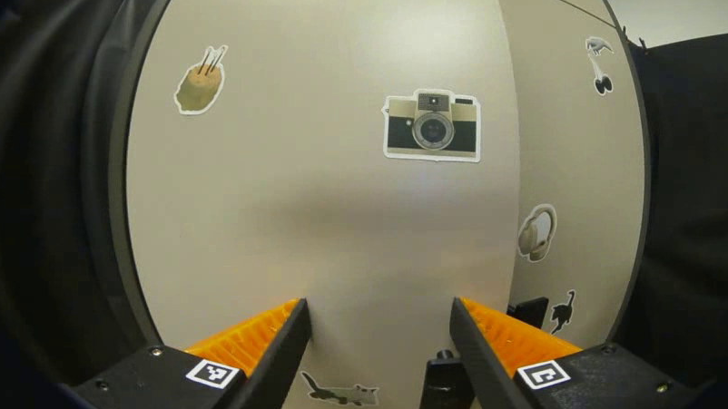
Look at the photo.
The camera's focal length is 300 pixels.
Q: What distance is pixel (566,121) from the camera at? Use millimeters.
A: 201
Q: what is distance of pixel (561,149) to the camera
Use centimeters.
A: 20.2
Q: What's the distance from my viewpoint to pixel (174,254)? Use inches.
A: 5.5
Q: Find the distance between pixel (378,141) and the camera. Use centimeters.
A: 13.1
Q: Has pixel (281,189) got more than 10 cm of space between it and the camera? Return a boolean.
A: true
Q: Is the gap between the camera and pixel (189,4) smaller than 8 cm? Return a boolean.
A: false
